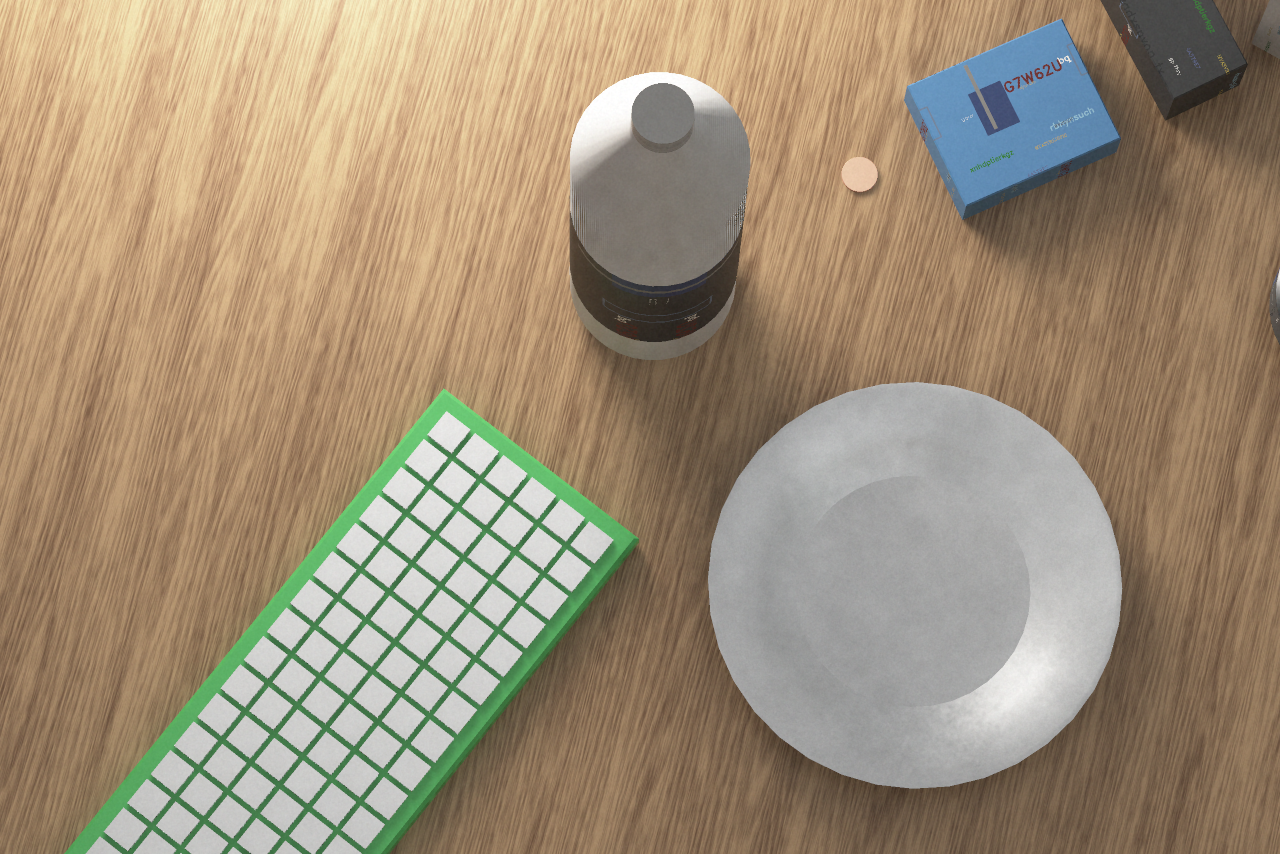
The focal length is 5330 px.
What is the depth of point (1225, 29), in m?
2.81
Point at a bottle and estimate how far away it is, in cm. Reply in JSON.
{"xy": [656, 214], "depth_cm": 256.5}
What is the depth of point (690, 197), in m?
2.56
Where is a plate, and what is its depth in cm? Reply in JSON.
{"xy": [915, 585], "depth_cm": 277.9}
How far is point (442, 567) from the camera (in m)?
2.76
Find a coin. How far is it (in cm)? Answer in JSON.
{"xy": [859, 174], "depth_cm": 283.1}
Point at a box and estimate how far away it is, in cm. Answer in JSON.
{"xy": [1012, 119], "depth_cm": 281.2}
